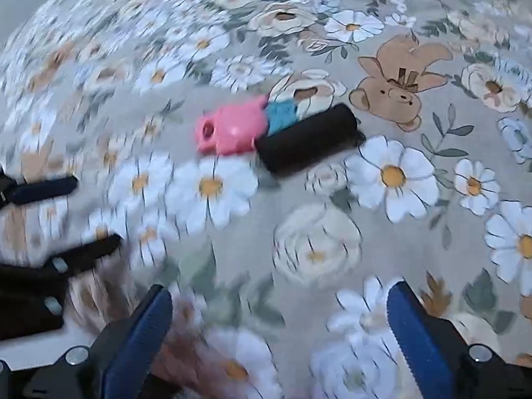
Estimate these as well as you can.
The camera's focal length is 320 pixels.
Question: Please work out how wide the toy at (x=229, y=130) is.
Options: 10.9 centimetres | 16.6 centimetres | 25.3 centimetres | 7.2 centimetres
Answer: 7.2 centimetres

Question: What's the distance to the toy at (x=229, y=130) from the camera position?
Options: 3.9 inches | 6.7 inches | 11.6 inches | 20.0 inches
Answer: 11.6 inches

